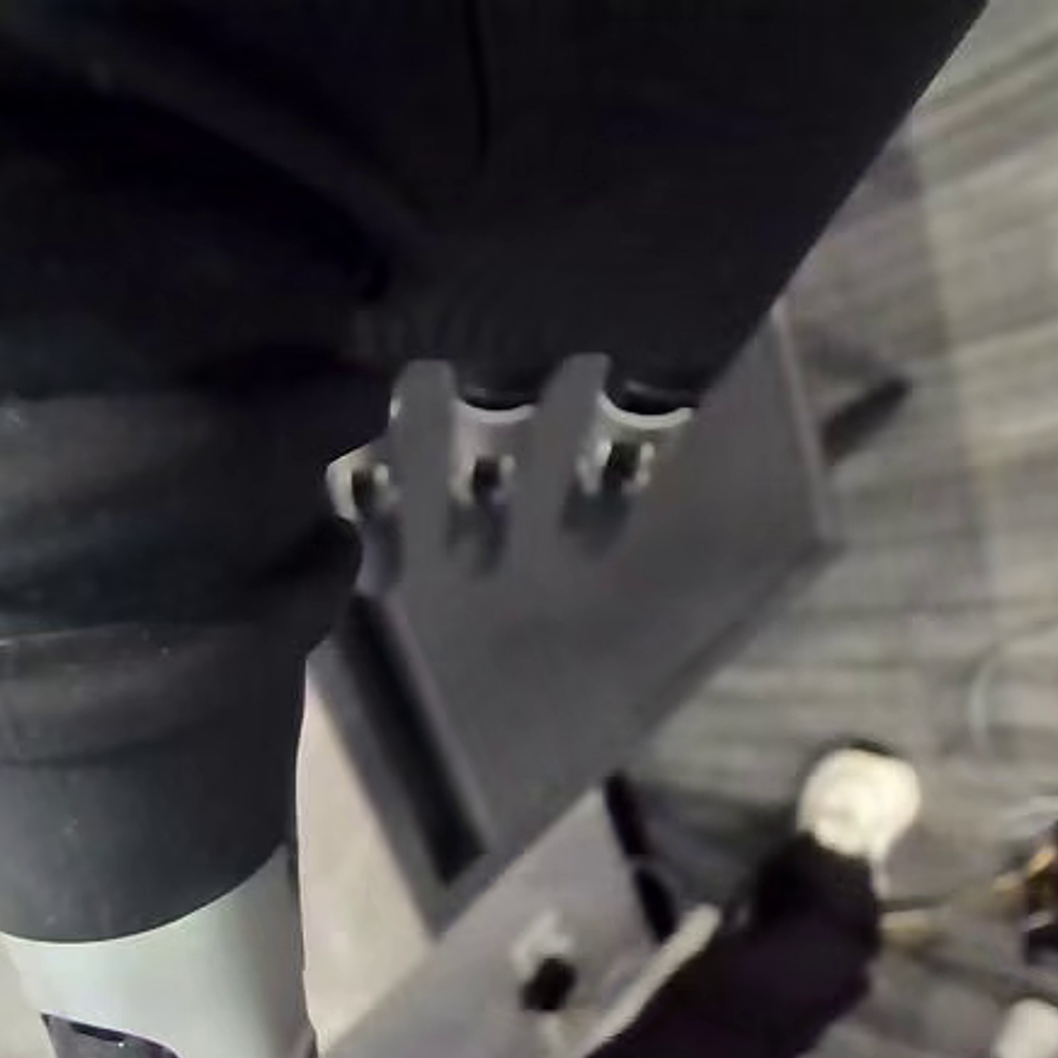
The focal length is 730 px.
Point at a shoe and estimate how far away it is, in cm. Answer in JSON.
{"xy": [860, 797], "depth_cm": 73.9}
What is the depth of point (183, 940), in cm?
6.7
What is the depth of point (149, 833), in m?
0.06
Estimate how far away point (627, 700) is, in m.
0.36
